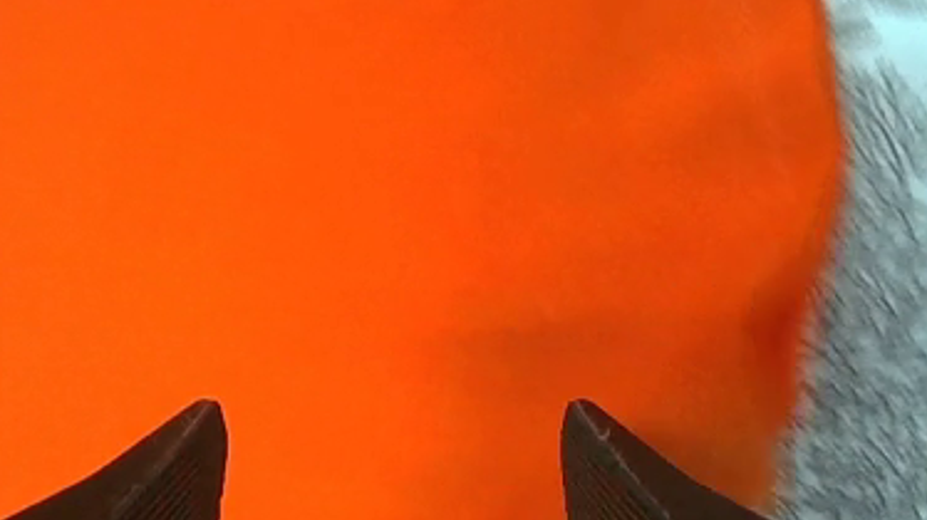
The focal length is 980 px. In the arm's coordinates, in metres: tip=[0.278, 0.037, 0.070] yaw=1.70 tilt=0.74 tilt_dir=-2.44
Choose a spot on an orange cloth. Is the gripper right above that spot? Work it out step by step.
Orange cloth: at (335, 65)
Spot straight below the gripper: (537, 312)
Gap right in the picture ≈ -0.048 m
Gap up in the picture ≈ 0.051 m
Picture right, in the arm's axes = (cos(yaw), sin(yaw)) = (cos(1.70), sin(1.70)) = (-0.129, 0.992)
Picture up, in the arm's axes = (-sin(yaw), cos(yaw)) = (-0.992, -0.129)
Move = gap right × picture right + gap up × picture up = -0.048 × (-0.129, 0.992) + 0.051 × (-0.992, -0.129) = (-0.044, -0.054) m
Goal = tip + move = (0.278, 0.037) + (-0.044, -0.054) = (0.234, -0.017) m
Distance to move = √((-0.044)² + (-0.054)²) = 0.070 m
Lined up (within 0.02 m)? 0.070 ≥ 0.02, so no
